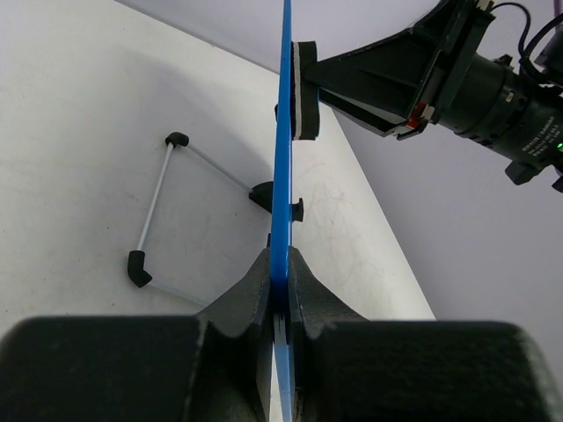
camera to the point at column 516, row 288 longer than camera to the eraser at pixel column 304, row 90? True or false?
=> True
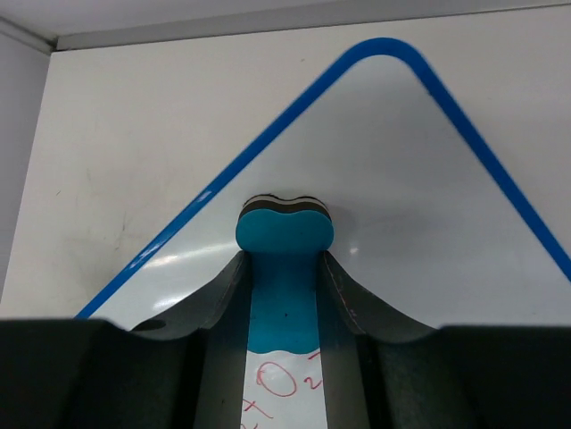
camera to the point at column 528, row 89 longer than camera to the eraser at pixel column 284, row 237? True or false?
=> True
